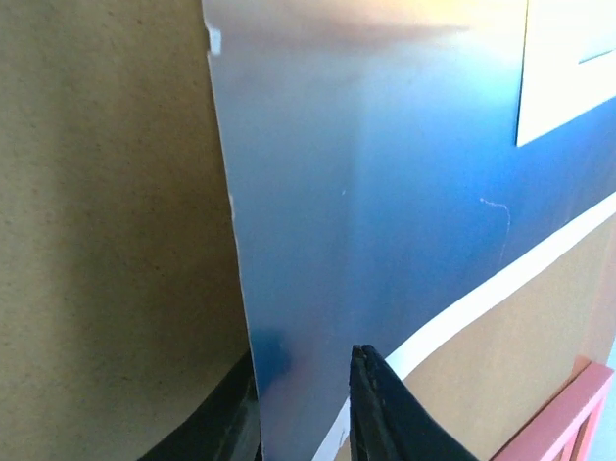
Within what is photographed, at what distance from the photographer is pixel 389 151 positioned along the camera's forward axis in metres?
0.109

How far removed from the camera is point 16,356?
0.065m

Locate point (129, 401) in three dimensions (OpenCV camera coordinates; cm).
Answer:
(-3.8, 3.7, 8.1)

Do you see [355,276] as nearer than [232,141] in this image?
No

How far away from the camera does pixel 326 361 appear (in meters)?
0.115

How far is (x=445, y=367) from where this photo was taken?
0.560 ft

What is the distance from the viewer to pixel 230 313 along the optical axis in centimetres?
9.1

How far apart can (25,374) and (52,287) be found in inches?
0.65

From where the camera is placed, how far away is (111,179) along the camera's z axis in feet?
0.221

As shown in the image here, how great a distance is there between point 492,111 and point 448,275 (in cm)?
6.3

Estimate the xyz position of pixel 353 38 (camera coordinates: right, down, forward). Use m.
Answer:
(0.011, -0.045, 0.090)

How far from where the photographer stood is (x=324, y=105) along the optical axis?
9.0 cm

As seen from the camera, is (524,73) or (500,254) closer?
(524,73)

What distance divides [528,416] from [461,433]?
0.403 ft

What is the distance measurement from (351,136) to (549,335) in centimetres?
25.2

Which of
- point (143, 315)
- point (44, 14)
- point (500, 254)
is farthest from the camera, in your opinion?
point (500, 254)

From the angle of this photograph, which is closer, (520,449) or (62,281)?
(62,281)

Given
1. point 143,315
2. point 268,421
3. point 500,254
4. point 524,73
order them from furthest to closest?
point 500,254, point 524,73, point 268,421, point 143,315

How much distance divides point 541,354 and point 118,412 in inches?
11.02

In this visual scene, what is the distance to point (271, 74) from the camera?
0.080 m

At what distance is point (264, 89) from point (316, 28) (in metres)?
0.019

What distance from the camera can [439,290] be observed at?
0.149m

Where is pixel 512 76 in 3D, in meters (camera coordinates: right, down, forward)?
(0.076, -0.057, 0.141)
